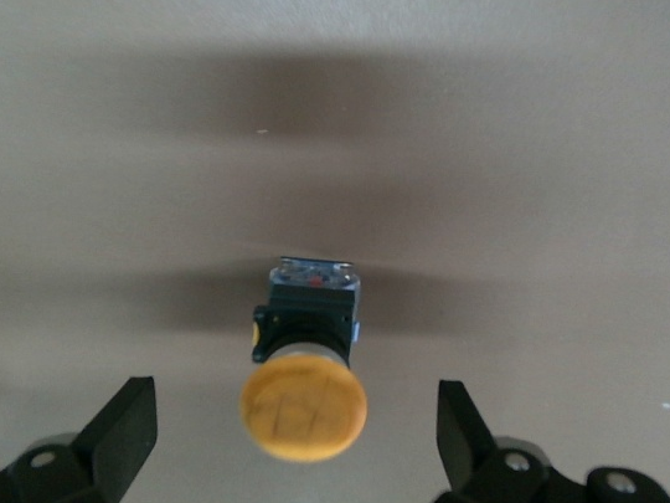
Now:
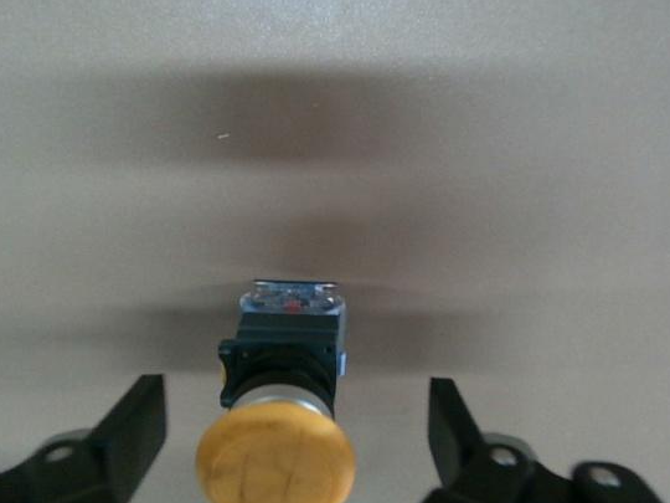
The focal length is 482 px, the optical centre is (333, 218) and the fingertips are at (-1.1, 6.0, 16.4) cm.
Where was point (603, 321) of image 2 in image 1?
[584, 307]
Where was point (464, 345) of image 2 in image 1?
[460, 322]
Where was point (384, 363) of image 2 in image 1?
[388, 334]
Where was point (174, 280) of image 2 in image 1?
[202, 251]
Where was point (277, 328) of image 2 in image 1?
[302, 298]
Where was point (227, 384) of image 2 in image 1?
[259, 343]
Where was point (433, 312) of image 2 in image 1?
[434, 291]
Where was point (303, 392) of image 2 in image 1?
[327, 350]
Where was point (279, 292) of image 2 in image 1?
[303, 268]
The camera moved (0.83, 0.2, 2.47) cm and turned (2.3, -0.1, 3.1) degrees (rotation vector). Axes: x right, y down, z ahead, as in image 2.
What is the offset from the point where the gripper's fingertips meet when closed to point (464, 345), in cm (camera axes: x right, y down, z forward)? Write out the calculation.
Match in image 1: (460, 322)
Lens distortion: small
With the camera's turn undone = (460, 322) rotated by (-2.3, 0.1, -3.1) degrees = (468, 335)
Shift in y = 335 - 345 = -10 px
Pixels from centre = 335 - 218 = 117 px
Depth = (focal length × move down - pixels from centre × move ahead) / shift = (482 × 0.2 - 117 × 2.47) / (-10) = (96.4 - 288.99) / (-10) = -192.59 / (-10) = 19.3 cm
Right of the camera = (x - centre x) × depth / focal length = (464 - 333) × 19.3 / 482 = 5.2 cm
Down from the camera = (y - centre y) × depth / focal length = (345 - 218) × 19.3 / 482 = 5.1 cm
From the fingertips = (right, down, depth) - fingertips = (5.2, 5.1, 19.3) - (-1.1, 6.0, 16.4) = (6.3, -0.9, 2.9) cm
Is that point where the fingertips would close? no
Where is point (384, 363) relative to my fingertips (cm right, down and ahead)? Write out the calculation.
Match in image 1: (388, 334)
Lens distortion: small
With the camera's turn undone = (388, 334) rotated by (-2.3, 0.1, -3.1) degrees = (396, 351)
Shift in x = 396 - 384 = 12 px
Pixels from centre = 396 - 333 = 63 px
Depth = (focal length × move right - pixels from centre × move ahead) / shift = (482 × 0.83 - 63 × 2.47) / 12 = (400.06 - 155.61) / 12 = 244.45 / 12 = 20.4 cm
Right of the camera = (x - centre x) × depth / focal length = (384 - 333) × 20.4 / 482 = 2.2 cm
Down from the camera = (y - centre y) × depth / focal length = (363 - 218) × 20.4 / 482 = 6.1 cm
From the fingertips = (right, down, depth) - fingertips = (2.2, 6.1, 20.4) - (-1.1, 6.0, 16.4) = (3.3, 0.1, 4.0) cm
Is that point where the fingertips would close? no
